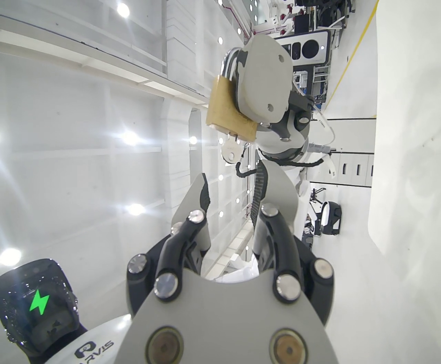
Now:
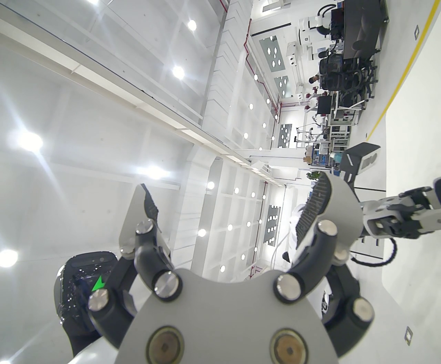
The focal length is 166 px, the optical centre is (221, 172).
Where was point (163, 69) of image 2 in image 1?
[103, 9]
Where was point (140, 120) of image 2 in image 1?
[93, 81]
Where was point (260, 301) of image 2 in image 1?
on the gripper
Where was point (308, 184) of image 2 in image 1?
hidden
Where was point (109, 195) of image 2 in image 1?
[87, 173]
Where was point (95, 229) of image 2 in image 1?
[85, 210]
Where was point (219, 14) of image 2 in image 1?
out of view
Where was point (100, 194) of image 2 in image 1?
[77, 175]
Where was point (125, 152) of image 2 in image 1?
[87, 123]
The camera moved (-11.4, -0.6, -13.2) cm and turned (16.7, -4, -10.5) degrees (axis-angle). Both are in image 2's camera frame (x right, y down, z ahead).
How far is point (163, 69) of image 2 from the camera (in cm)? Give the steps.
Match in image 1: (103, 9)
Lens distortion: too large to triangulate
Depth ≈ 385.7 cm
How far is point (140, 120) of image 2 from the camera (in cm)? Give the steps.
Match in image 1: (93, 81)
Lens distortion: too large to triangulate
Depth ≈ 351.0 cm
